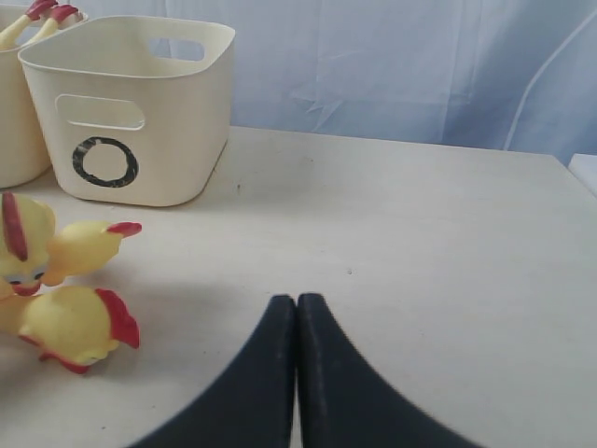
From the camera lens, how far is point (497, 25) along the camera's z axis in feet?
2.283

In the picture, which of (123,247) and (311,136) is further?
(311,136)

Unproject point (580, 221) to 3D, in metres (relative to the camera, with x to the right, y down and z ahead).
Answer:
(0.325, 0.020, 0.532)

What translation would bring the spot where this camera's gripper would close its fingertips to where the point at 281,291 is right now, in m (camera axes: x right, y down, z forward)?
(-0.013, 0.044, 0.278)

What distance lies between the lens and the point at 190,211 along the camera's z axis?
49.3 centimetres

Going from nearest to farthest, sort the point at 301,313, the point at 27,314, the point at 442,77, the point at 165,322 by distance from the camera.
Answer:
the point at 301,313 → the point at 27,314 → the point at 165,322 → the point at 442,77

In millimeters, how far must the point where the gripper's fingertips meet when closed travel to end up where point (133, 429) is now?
223

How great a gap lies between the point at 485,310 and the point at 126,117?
0.372 metres

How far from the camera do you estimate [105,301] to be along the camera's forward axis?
30.4 cm

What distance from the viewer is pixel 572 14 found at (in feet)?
2.236

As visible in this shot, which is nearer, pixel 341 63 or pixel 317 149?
pixel 317 149

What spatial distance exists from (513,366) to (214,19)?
64.3cm

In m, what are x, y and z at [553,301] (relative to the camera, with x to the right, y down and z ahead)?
(0.229, 0.086, 0.415)

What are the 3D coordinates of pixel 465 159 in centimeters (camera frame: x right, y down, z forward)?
(23.8, -6.4, 65.1)

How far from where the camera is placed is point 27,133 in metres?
0.483

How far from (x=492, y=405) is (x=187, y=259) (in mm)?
273

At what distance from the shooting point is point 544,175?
62.7cm

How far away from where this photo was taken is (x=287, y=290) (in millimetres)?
400

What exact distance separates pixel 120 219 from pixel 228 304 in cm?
16.5

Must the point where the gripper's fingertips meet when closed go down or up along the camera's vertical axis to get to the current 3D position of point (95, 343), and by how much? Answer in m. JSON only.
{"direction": "down", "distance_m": 0.059}

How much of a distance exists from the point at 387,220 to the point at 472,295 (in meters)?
0.125

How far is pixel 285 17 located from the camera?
0.724m

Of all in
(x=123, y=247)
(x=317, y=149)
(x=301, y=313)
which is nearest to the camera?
(x=301, y=313)

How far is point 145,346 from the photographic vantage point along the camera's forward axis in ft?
1.116

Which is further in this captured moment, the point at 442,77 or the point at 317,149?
the point at 442,77

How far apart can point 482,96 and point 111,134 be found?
58.6 centimetres

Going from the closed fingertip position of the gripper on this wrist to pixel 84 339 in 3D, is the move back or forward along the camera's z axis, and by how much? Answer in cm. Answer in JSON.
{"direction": "forward", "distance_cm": 17.8}
